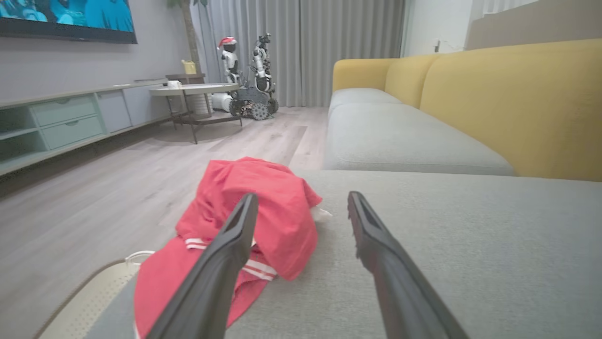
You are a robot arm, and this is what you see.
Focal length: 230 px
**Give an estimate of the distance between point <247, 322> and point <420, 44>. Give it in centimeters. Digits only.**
302

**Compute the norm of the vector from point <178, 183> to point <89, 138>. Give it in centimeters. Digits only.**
93

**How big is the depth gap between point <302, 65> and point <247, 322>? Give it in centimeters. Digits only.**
327

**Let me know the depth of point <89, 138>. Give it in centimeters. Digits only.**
161

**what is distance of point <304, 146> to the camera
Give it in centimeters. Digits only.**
189

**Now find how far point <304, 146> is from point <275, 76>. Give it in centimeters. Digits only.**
223

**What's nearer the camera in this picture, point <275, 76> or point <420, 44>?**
point <420, 44>

